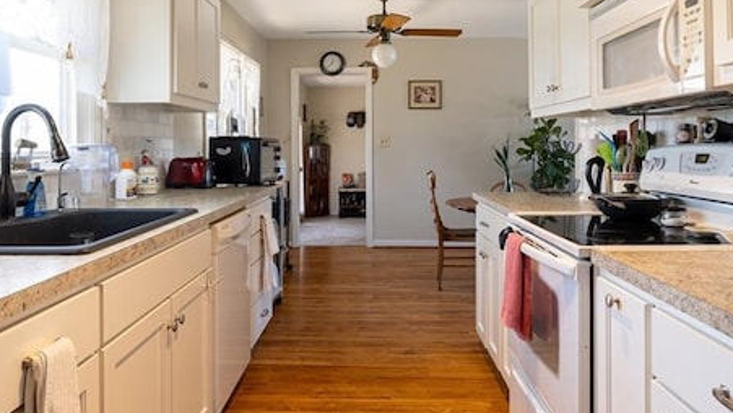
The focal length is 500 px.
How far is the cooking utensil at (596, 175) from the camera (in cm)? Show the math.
Edges: (598, 155), (593, 194)
Real size ≈ 19.0 cm
Apparent size = √((598 − 593)² + (194 − 155)²) = 39 px
Depth = focal length × real size ÷ apparent size = 500 × 19.0 ÷ 39 = 243.6 cm
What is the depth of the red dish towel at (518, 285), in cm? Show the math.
Edges: (517, 232), (517, 334)
Real size ≈ 36.3 cm
Apparent size = 334 − 232 = 102 px
Depth = focal length × real size ÷ apparent size = 500 × 36.3 ÷ 102 = 177.9 cm
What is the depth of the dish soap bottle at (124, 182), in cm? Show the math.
Edges: (126, 159), (126, 200)
Real size ≈ 19.5 cm
Apparent size = 200 − 159 = 41 px
Depth = focal length × real size ÷ apparent size = 500 × 19.5 ÷ 41 = 237.8 cm
